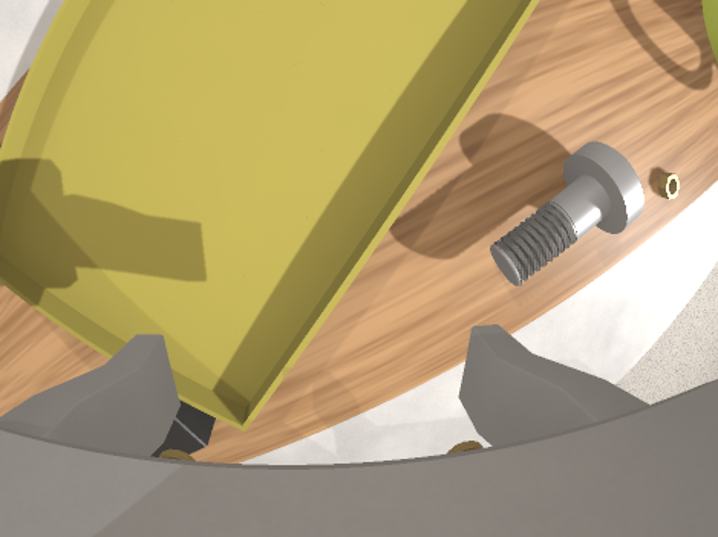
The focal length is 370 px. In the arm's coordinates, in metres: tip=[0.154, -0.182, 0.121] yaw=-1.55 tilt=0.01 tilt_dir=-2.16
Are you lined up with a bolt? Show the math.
Bolt: at (573, 211)
Where the gripper would land: (315, 287)
Gap right in the picture ≈ 0.097 m
Gap up in the picture ≈ 0.036 m
Picture right, in the arm's axes = (cos(yaw), sin(yaw)) = (cos(-1.55), sin(-1.55)) = (0.021, -1.000)
Picture up, in the arm's axes = (-sin(yaw), cos(yaw)) = (1.000, 0.021)
Move = gap right × picture right + gap up × picture up = 0.097 × (0.021, -1.000) + 0.036 × (1.000, 0.021) = (0.038, -0.096) m
New position = tip + move = (0.154, -0.182) + (0.038, -0.096) = (0.192, -0.278) m
Distance to move = √(0.038² + (-0.096)²) = 0.103 m
Lined up (within 0.02 m)? 0.103 ≥ 0.02, so no
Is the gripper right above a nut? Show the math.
Nut: at (672, 185)
Where the gripper would land: (315, 287)
Gap right in the picture ≈ 0.195 m
Gap up in the picture ≈ 0.051 m
Picture right, in the arm's axes = (cos(yaw), sin(yaw)) = (cos(-1.55), sin(-1.55)) = (0.021, -1.000)
Picture up, in the arm's axes = (-sin(yaw), cos(yaw)) = (1.000, 0.021)
Move = gap right × picture right + gap up × picture up = 0.195 × (0.021, -1.000) + 0.051 × (1.000, 0.021) = (0.055, -0.194) m
New position = tip + move = (0.154, -0.182) + (0.055, -0.194) = (0.209, -0.376) m
Distance to move = √(0.055² + (-0.194)²) = 0.202 m
Lined up (within 0.02 m)? 0.202 ≥ 0.02, so no
